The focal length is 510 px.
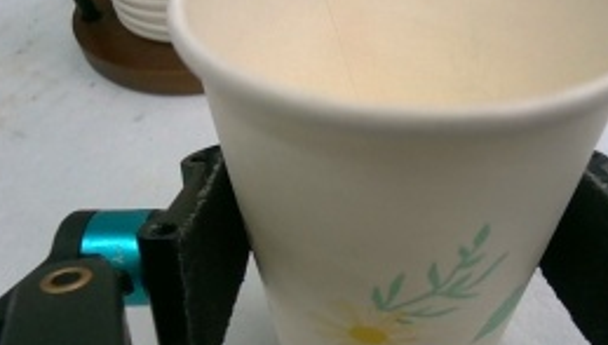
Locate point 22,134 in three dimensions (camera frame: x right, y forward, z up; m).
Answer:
(-0.099, 0.191, 0.013)

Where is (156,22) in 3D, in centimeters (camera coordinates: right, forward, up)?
(-5.3, 19.6, 5.5)

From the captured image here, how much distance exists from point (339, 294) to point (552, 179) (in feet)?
0.107

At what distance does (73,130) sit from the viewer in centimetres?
19.0

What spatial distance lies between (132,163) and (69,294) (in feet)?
0.377

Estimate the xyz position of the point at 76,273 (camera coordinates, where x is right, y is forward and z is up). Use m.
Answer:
(-0.030, 0.070, -0.014)

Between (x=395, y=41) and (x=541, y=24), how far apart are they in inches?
1.07

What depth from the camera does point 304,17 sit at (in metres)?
0.092

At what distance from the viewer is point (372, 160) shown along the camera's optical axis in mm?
53

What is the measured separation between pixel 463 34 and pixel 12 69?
0.196 metres

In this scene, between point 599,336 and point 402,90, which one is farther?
point 402,90

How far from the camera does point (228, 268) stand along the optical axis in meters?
0.088

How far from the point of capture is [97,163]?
0.177m

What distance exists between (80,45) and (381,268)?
0.186 metres

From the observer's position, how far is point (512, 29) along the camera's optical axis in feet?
0.284

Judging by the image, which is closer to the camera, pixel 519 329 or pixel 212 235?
pixel 212 235

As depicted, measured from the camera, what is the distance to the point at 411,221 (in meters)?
0.058

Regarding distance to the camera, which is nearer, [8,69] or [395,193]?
[395,193]

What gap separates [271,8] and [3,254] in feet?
0.387

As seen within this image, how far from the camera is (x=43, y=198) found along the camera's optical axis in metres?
0.169

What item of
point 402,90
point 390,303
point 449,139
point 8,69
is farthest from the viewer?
point 8,69

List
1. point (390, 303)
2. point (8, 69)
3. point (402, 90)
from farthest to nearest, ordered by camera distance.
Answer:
point (8, 69) → point (402, 90) → point (390, 303)

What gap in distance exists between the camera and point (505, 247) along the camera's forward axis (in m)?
0.065
